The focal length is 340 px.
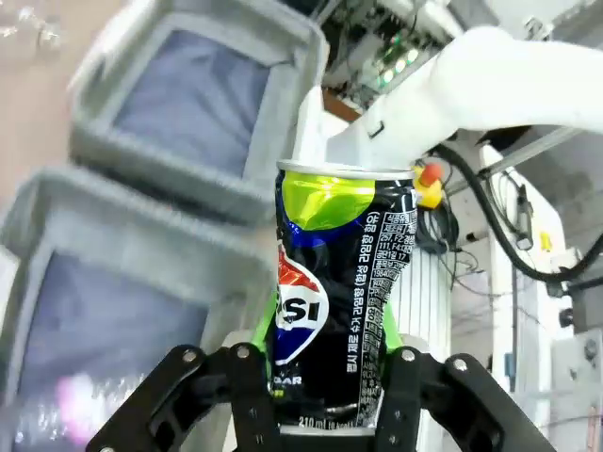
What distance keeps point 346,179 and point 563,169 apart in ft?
7.853

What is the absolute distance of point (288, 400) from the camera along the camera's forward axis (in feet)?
0.388

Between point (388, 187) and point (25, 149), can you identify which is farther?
point (25, 149)

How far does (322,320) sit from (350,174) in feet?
0.159

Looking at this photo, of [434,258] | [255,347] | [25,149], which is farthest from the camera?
[434,258]

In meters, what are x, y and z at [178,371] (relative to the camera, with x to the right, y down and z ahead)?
(-0.043, 0.042, 0.101)

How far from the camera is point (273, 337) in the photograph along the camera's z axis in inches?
4.73

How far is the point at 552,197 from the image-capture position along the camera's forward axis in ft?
5.942

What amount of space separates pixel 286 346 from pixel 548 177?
2.419 meters

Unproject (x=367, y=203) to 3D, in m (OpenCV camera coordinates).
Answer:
(0.018, -0.012, 0.100)

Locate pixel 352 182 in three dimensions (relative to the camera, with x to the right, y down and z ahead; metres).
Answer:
(0.013, -0.018, 0.099)

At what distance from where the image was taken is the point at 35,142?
0.965 feet

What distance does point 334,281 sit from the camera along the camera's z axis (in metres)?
0.108

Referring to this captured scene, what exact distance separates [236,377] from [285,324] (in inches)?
1.00

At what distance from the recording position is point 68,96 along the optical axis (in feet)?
1.085

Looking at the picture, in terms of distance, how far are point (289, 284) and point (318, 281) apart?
10 mm

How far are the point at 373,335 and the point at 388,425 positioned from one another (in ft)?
0.120

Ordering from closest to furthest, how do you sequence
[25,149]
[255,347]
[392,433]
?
[392,433] → [255,347] → [25,149]

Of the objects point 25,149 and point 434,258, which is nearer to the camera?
point 25,149

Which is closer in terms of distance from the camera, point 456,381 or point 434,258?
point 456,381

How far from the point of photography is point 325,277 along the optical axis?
4.25 inches

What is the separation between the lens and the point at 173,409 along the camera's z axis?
0.302 feet

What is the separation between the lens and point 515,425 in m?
0.075
